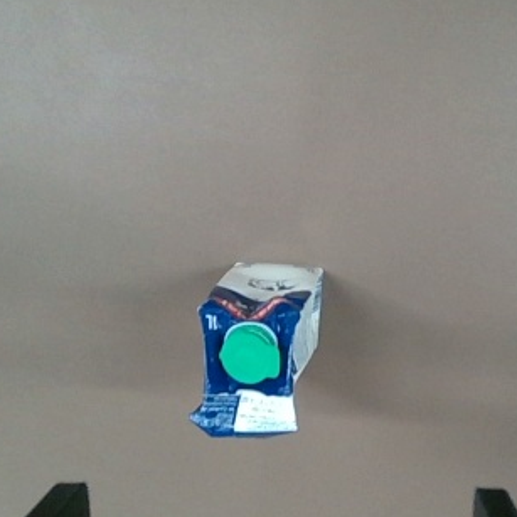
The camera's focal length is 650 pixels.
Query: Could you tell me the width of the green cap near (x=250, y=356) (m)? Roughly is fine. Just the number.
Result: 0.04
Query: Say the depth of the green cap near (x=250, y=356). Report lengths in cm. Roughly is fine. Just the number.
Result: 40
